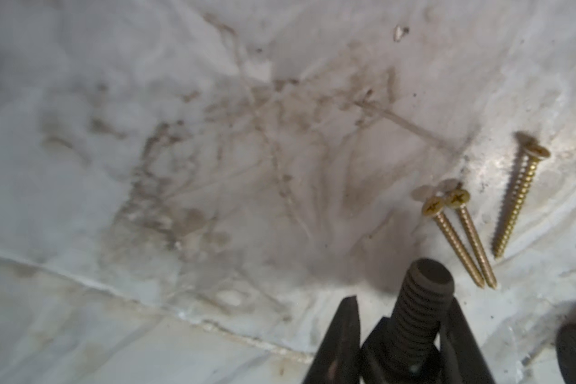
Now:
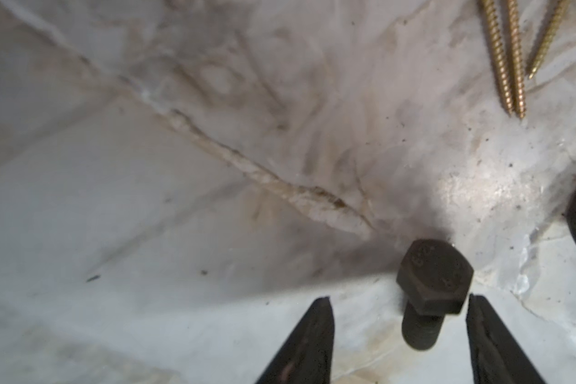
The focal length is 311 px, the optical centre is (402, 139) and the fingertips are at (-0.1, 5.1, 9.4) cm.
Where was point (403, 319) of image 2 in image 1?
out of view
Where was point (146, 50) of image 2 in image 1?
[174, 289]
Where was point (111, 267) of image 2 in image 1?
out of view
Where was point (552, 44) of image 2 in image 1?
[515, 226]
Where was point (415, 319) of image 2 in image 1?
out of view
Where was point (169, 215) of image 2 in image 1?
[218, 380]
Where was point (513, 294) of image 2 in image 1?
out of view
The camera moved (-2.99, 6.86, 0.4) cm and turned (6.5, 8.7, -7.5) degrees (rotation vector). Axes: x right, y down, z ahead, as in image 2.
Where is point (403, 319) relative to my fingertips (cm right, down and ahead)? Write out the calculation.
Same point in image 1: out of view, so can't triangulate
Estimated depth ≈ 11.0 cm
Right of the camera ≈ 0.0 cm
Down from the camera ≈ 5.9 cm
Offset = (right, down, depth) - fingertips = (0.0, 5.9, 11.0) - (-0.1, 5.1, 9.4) = (0.1, 0.8, 1.6) cm
Would the fingertips close on that exact spot? maybe
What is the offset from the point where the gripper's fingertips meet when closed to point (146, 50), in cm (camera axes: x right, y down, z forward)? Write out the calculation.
Same point in image 1: (174, 289)
Lens distortion: small
Without the rotation = (174, 289) rotated by (-6.5, -8.7, 7.5) degrees = (47, 320)
Disparity in y = 320 - 50 = 270 px
Pixels from centre = 320 - 139 = 181 px
Depth = (focal length · move down - pixels from centre · move ahead) / disparity = (311 · 6.86 - 181 · 0.4) / 270 = (2133.46 - 72.4) / 270 = 2061.06 / 270 = 7.6 cm
Right of the camera = (x - centre x) · depth / focal length = (146 - 402) · 7.6 / 311 = -6.3 cm
Down from the camera = (y - centre y) · depth / focal length = (50 - 139) · 7.6 / 311 = -2.2 cm
Offset = (right, down, depth) - fingertips = (-6.3, -2.2, 7.6) - (-0.1, 5.1, 9.4) = (-6.2, -7.3, -1.8) cm
Would the fingertips close on that exact spot? no
